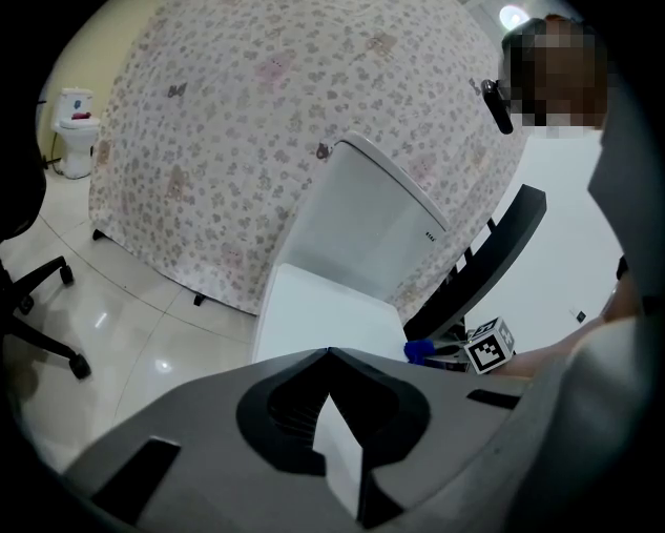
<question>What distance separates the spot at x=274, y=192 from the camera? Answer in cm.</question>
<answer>45.7 cm</answer>
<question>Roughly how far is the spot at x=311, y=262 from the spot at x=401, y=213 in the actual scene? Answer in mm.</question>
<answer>228 mm</answer>
